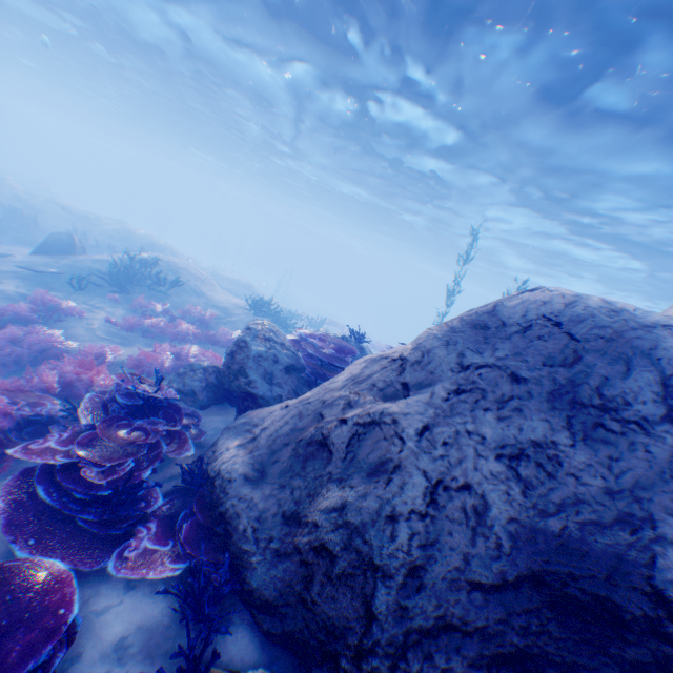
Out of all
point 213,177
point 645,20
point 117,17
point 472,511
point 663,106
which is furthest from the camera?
point 213,177

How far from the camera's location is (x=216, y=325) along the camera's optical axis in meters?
13.2

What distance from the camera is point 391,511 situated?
9.70 feet

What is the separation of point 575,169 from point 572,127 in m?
2.74

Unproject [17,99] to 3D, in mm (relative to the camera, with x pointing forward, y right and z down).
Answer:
(58531, -55513, -41246)

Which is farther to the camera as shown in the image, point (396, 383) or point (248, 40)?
point (248, 40)

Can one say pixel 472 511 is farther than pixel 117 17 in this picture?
No

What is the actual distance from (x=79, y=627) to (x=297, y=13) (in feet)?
50.5

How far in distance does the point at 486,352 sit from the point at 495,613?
8.16ft

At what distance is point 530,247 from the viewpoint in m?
24.7

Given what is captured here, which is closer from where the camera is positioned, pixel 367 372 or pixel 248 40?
pixel 367 372

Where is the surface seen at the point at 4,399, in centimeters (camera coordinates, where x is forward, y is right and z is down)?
(479, -472, 89)

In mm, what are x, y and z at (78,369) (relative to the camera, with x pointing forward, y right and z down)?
(6840, -5247, 673)

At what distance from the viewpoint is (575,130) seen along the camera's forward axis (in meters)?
11.1

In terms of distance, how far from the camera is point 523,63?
936cm

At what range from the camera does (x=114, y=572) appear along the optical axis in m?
3.19

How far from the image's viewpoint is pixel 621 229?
53.9 ft

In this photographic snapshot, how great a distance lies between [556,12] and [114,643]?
517 inches

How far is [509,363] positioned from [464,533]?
185 cm

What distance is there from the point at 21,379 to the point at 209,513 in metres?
4.63

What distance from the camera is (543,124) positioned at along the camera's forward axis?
37.5 ft

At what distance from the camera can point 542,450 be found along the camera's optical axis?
10.5 ft

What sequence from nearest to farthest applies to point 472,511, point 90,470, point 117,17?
1. point 472,511
2. point 90,470
3. point 117,17
